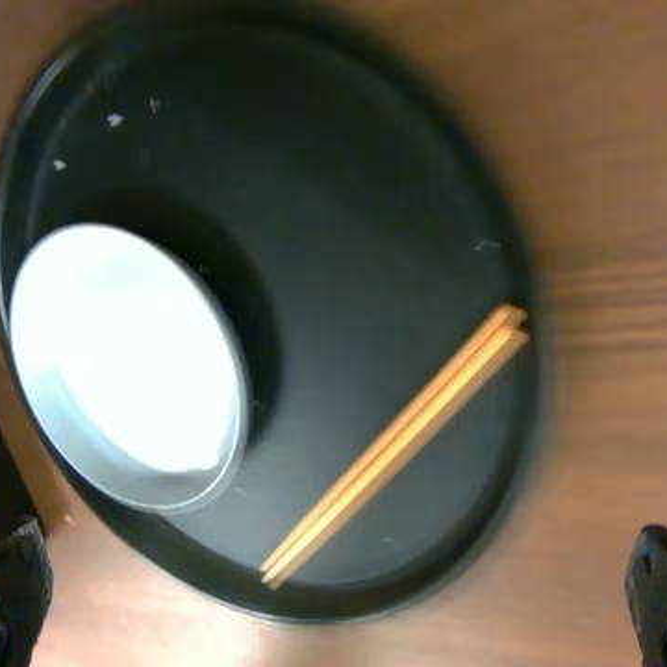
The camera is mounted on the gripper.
### Compared with the jaws, is the round black tray at pixel (230, 130) on the left or the right?
left

### How big a vertical shift, in the gripper's frame, aims the gripper at the round black tray at pixel (230, 130), in cm?
up: 3.6 cm

### Along the approach axis, how far is the round black tray at pixel (230, 130) ahead of the jaws, in cm?
25.8 cm

